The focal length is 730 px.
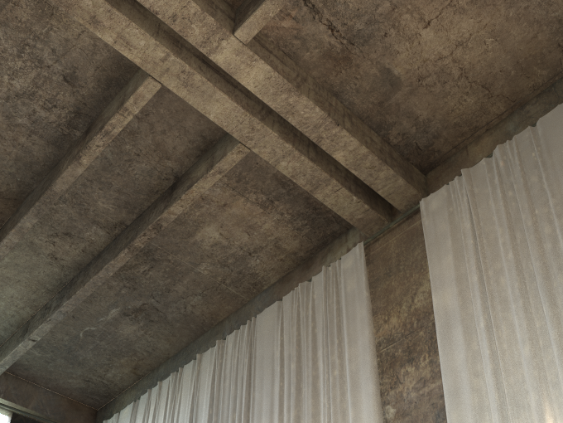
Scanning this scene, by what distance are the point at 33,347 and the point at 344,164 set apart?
7.64 meters

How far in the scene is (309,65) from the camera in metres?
9.82

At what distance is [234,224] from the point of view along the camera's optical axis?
38.6 feet

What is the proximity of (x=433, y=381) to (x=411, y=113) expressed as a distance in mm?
3759

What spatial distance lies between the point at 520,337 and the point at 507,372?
41 cm

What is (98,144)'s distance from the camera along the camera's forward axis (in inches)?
397

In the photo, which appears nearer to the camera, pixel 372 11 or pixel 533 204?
pixel 533 204

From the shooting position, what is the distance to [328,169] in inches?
409

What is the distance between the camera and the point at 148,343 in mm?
13980

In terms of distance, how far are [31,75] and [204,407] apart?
18.5 feet

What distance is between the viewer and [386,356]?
30.9 ft

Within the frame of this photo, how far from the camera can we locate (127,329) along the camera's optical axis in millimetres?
13697

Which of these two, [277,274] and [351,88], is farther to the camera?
[277,274]

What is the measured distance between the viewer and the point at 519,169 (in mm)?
9112

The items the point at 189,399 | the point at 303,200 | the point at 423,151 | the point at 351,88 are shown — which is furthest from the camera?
the point at 189,399

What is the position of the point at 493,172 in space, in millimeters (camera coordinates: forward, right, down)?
(9559, 2753, -512)

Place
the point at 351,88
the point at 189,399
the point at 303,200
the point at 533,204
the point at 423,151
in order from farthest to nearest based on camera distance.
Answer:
the point at 189,399
the point at 303,200
the point at 423,151
the point at 351,88
the point at 533,204

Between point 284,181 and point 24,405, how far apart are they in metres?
7.64

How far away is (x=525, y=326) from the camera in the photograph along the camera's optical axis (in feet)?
25.1

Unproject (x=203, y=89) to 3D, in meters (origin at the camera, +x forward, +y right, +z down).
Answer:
(9.47, -0.96, -1.47)

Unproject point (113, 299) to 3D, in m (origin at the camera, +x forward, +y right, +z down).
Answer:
(13.11, -2.99, 1.57)

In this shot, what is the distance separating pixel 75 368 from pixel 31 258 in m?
3.21
